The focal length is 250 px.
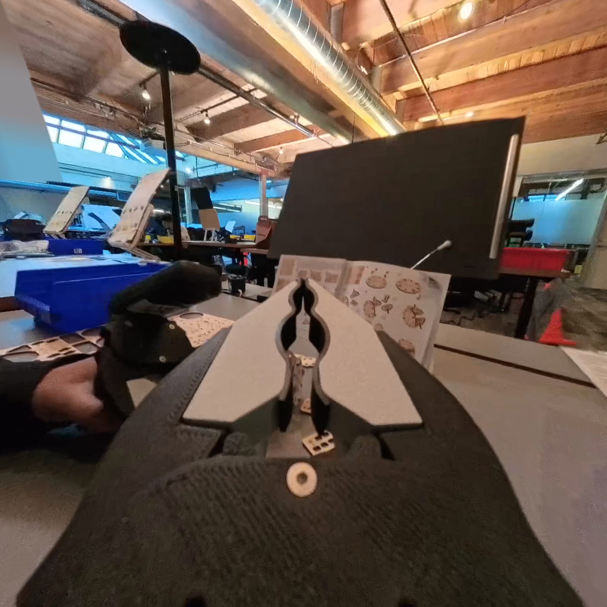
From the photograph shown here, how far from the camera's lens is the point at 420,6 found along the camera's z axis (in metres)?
2.472

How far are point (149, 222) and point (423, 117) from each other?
5.128m

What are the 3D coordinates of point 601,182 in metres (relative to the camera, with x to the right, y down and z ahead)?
(5.740, -2.333, 4.900)

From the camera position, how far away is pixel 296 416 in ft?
0.964

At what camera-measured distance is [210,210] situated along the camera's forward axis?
2.855 m

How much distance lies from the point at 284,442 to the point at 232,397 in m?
0.217

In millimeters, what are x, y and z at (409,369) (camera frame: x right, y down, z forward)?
(33, 20, 79)

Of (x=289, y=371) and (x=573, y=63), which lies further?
(x=573, y=63)

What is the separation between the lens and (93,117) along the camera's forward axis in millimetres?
4691

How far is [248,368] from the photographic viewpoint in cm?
7.9

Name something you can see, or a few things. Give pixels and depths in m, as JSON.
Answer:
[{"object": "black board", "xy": [394, 197], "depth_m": 0.496}, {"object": "blue bin", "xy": [82, 289], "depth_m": 0.483}, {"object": "open illustrated booklet", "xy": [394, 302], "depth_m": 0.424}]

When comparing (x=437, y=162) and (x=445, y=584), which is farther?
(x=437, y=162)

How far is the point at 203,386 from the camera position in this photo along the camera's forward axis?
7.3cm

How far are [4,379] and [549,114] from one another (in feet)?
23.566

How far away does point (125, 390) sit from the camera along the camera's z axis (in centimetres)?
19.6

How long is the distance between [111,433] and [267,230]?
2.442 metres

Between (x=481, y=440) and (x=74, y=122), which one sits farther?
(x=74, y=122)

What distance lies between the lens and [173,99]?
15.257 feet
